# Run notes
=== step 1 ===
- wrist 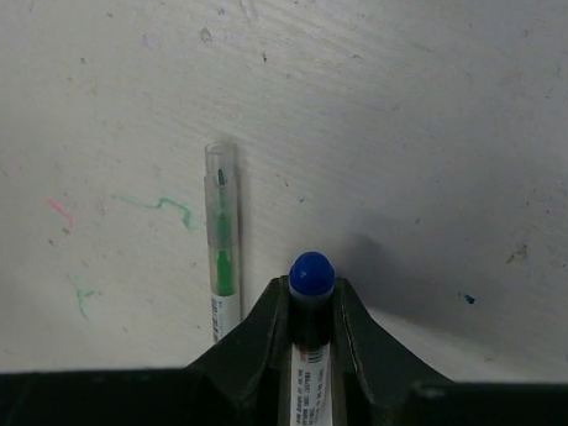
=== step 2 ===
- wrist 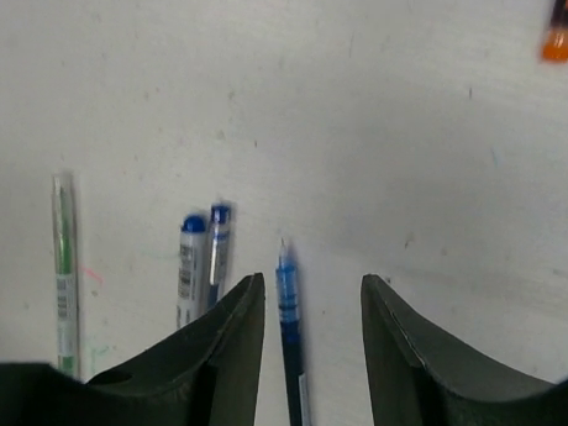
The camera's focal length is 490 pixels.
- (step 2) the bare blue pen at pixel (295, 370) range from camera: 22.9cm.
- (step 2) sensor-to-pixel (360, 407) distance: 22.9cm.
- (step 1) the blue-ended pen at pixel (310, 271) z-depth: 12.1cm.
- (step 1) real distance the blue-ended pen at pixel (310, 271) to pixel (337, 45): 5.4cm.
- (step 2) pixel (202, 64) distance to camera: 21.9cm.
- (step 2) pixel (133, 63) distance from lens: 23.0cm.
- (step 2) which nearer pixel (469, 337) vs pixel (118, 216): Pixel (469, 337).
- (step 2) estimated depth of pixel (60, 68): 24.4cm.
